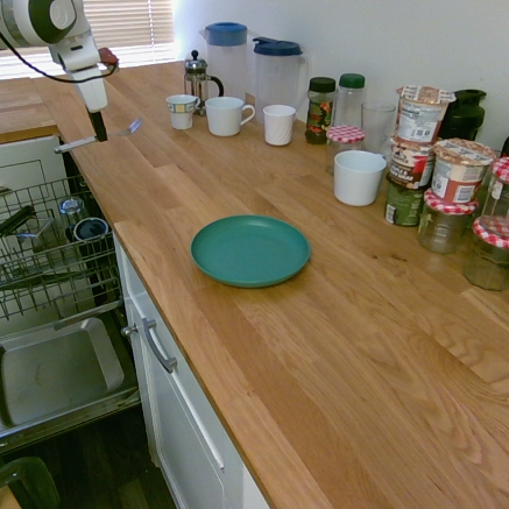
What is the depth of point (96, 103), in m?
0.833
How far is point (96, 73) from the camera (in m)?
0.814
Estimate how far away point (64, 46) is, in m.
0.811
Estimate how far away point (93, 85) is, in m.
0.818
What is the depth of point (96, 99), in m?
0.830
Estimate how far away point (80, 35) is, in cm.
81.6
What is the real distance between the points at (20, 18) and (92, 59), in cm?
13.4
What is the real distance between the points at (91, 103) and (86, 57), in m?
0.079
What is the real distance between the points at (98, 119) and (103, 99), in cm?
10.8
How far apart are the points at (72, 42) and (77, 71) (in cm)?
5.6
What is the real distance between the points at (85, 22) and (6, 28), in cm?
15.7
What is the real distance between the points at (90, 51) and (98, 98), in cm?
8.1
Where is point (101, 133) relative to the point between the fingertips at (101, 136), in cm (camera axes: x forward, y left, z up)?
-1.5, -0.5, 0.4
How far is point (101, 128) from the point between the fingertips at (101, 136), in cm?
2.7
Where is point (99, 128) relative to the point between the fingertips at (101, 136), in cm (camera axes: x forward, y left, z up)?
-2.5, -0.3, 1.2
